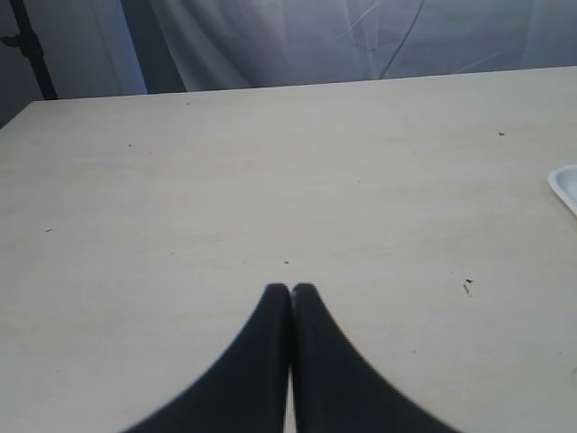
how far away is pixel (457, 406) from the camera in this shot
0.257 m, roughly.
How far away from the viewer does pixel (206, 336) sit?
It's roughly 0.310 m from the lens.
Need depth of pixel (425, 71) from the camera.
0.775 m.
